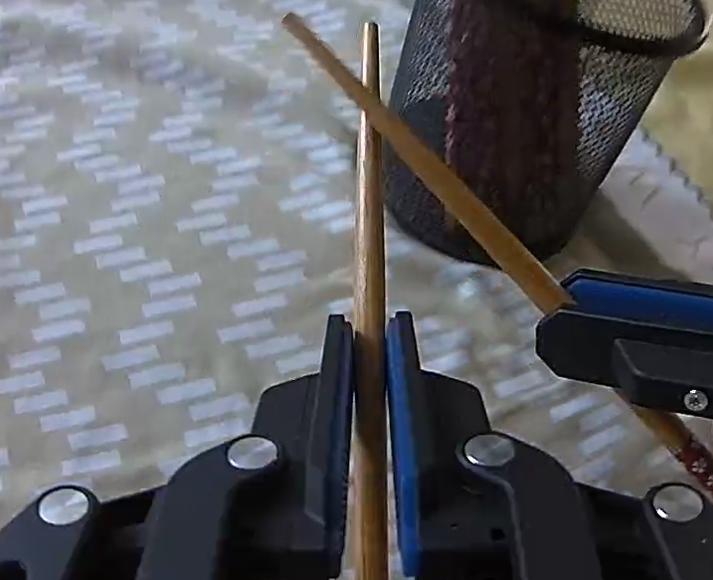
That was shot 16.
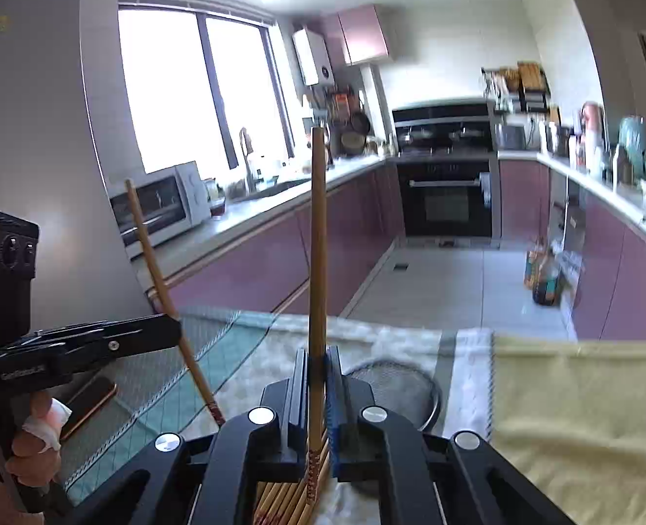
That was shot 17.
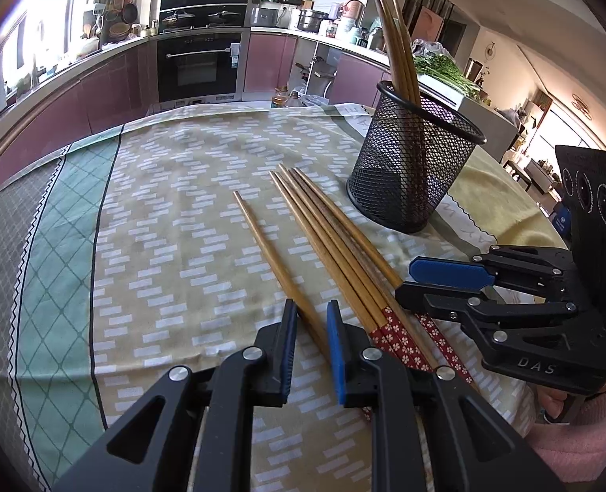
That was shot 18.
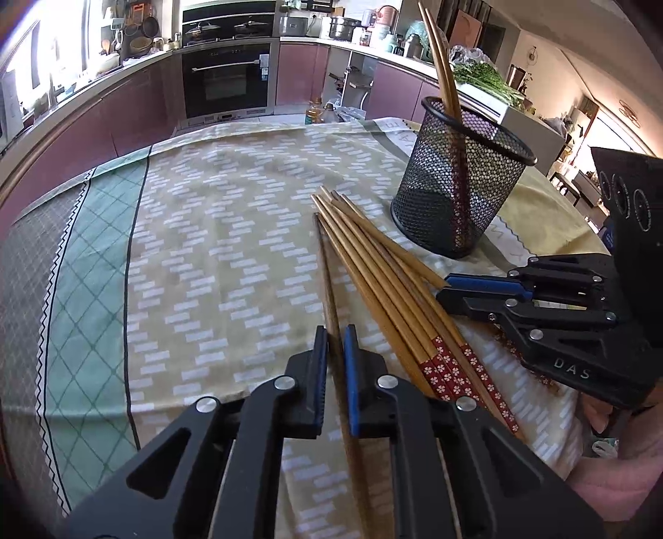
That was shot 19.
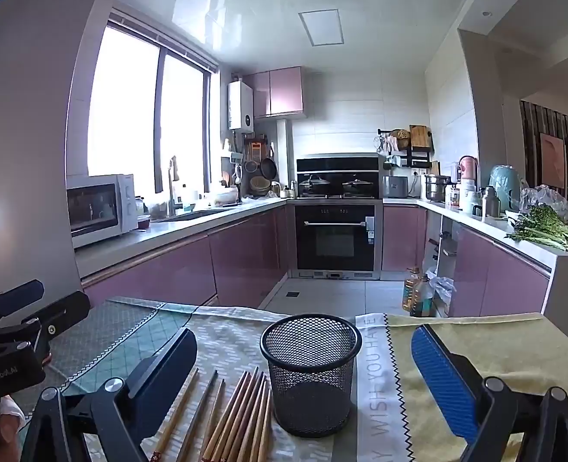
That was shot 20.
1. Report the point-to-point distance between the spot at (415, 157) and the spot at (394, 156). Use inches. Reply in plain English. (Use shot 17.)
The actual distance between the spot at (415, 157) and the spot at (394, 156) is close to 7.4 inches.
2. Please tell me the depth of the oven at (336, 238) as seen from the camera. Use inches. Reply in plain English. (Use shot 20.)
Along the camera's viewing axis, the oven at (336, 238) is 98.7 inches out.
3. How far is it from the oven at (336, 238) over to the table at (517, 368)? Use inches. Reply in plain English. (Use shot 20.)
Between the oven at (336, 238) and the table at (517, 368), the distance is 90.8 inches.
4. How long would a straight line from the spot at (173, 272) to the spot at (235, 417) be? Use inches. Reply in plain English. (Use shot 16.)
The distance from the spot at (173, 272) to the spot at (235, 417) is 2.0 inches.
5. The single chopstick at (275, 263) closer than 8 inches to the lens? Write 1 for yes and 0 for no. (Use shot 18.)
1
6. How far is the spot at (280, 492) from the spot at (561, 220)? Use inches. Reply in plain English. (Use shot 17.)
Measured in 3D, the distance from the spot at (280, 492) to the spot at (561, 220) is 81.2 inches.
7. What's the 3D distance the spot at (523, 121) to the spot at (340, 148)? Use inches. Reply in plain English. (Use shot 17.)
The estimated distance from the spot at (340, 148) to the spot at (523, 121) is 69.3 inches.
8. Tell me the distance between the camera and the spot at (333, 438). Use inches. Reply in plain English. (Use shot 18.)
The camera's distance to the spot at (333, 438) comes out to 3.6 inches.
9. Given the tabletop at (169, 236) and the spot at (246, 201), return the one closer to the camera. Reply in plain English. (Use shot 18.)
Of the two, the tabletop at (169, 236) and the spot at (246, 201), the one nearest the camera is the tabletop at (169, 236).
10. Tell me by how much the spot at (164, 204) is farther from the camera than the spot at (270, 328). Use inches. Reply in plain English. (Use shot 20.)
The offset in depth of the spot at (164, 204) relative to the spot at (270, 328) is 53.2 inches.
